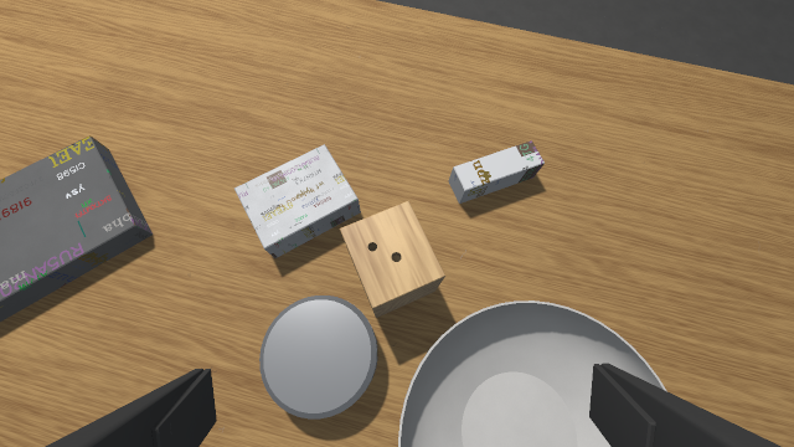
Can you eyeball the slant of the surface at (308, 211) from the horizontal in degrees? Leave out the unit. 0
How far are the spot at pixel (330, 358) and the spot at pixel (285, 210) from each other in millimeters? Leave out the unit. 123
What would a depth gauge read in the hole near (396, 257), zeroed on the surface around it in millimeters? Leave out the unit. 9
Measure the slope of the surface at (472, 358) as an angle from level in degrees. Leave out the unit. 29
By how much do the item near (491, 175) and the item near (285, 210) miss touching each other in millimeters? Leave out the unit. 89
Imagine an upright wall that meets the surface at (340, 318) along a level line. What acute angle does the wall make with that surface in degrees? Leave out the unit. 90
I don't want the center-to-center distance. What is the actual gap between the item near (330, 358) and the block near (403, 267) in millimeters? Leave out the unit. 7
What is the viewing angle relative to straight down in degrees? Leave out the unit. 20
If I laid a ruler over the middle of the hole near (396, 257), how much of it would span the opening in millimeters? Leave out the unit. 7
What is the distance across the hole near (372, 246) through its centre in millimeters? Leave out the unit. 7
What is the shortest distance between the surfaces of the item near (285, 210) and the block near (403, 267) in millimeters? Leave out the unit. 28
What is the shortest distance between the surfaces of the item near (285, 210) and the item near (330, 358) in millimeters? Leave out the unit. 50
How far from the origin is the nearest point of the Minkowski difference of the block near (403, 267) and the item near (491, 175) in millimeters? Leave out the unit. 56
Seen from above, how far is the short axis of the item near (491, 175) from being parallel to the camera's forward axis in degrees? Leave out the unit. 21
